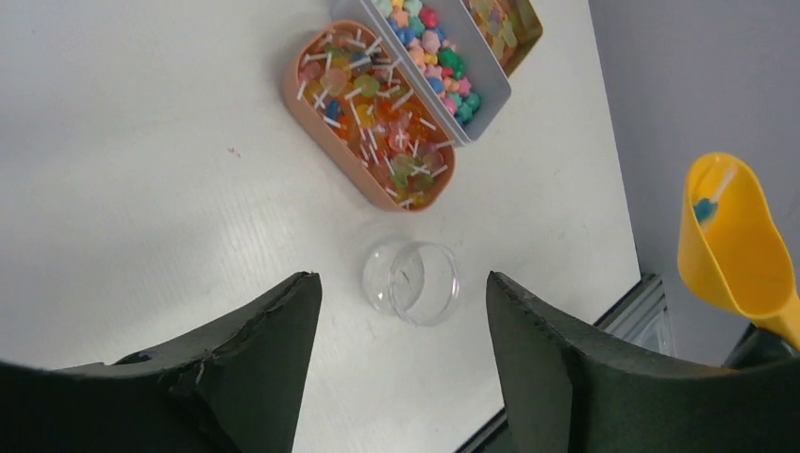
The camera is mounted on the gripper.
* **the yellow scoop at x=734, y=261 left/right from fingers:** 20 cm right
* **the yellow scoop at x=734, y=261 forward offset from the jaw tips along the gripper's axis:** 6 cm
